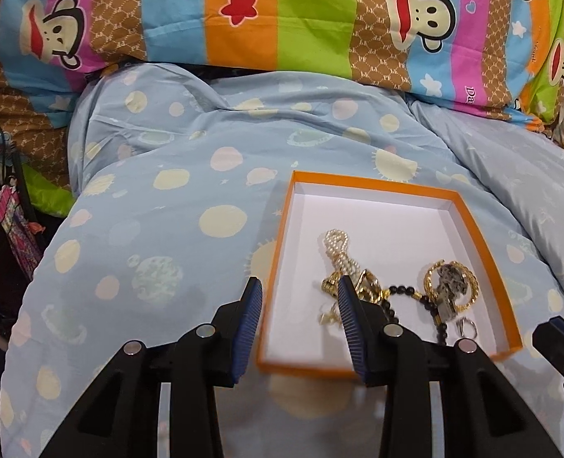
(1) Give a pixel on the box, and its distance along the optical axis in cm.
Solution: (x=489, y=261), 18.4 centimeters
(2) Give a pixel on a quilt, and its distance along the optical axis in cm.
Solution: (x=167, y=237), 24.2 centimeters
(3) What's the camera's distance to the spot at (x=484, y=254)?
Solution: 19.3 centimeters.
(4) Distance of the spot at (x=225, y=15) relative to the spot at (x=412, y=20)?
Solution: 37.7 centimeters.
